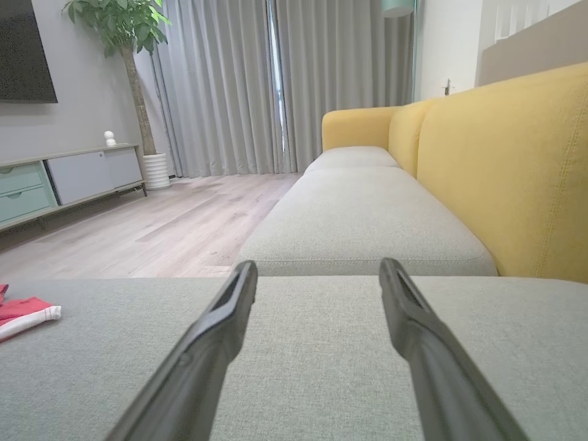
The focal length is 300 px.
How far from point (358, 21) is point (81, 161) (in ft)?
9.42

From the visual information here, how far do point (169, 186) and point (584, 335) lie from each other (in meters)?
3.61

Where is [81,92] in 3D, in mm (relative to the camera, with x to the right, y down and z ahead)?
(-1825, -1097, 2752)

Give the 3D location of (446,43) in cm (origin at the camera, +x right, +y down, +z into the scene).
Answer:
(102.4, -119.4, 203.6)

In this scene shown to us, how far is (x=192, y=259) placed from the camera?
1.48 m

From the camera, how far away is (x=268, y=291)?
0.41 meters

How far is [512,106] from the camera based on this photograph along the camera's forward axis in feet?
1.99

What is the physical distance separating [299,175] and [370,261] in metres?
3.03

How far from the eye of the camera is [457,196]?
872mm

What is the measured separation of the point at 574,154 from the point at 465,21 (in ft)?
5.47

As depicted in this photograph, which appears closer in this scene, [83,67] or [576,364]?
[576,364]

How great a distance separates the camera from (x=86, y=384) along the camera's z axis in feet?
0.90

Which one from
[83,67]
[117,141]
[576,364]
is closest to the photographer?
[576,364]

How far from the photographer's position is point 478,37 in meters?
1.49

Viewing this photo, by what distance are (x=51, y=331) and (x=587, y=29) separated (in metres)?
1.34

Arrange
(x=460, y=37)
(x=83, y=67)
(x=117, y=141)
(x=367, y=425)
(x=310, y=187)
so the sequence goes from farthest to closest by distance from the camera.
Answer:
1. (x=117, y=141)
2. (x=83, y=67)
3. (x=460, y=37)
4. (x=310, y=187)
5. (x=367, y=425)

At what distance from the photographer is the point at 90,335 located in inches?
13.69

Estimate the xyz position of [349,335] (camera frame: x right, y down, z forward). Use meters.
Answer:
(0.058, 0.121, 0.304)

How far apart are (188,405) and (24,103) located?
2960mm

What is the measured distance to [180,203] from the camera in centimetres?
263.9

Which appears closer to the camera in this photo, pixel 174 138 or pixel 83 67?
pixel 83 67

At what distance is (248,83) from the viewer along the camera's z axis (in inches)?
140.54

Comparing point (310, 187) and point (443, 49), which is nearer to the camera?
point (310, 187)
